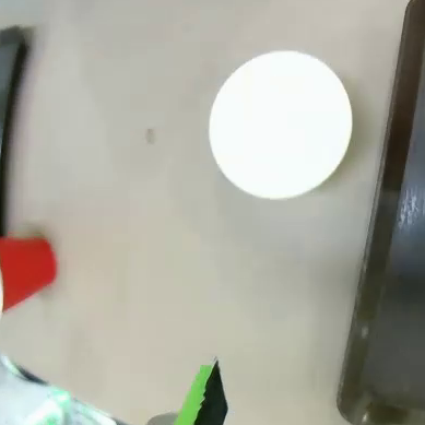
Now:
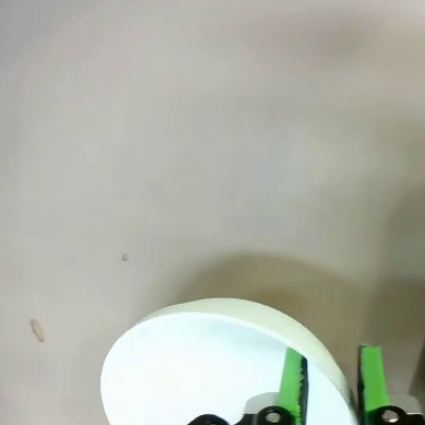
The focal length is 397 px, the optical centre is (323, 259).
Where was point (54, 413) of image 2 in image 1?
[139, 208]
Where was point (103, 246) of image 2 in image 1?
[212, 74]
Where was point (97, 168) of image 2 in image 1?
[217, 36]
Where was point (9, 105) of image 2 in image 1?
[164, 12]
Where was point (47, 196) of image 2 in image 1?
[182, 53]
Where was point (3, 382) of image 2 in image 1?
[103, 195]
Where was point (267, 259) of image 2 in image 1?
hidden
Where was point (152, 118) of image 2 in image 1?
[249, 12]
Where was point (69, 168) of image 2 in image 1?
[199, 38]
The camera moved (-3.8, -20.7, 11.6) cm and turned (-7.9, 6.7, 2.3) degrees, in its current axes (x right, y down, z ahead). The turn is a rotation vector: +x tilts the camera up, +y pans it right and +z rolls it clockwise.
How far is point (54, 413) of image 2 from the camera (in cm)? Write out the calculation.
Same point in image 1: (139, 208)
Lens distortion: too large to triangulate
Estimated depth ~ 22.8 cm
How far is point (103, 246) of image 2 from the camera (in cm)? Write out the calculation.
Same point in image 1: (212, 74)
Lens distortion: too large to triangulate
Estimated depth ~ 17.8 cm
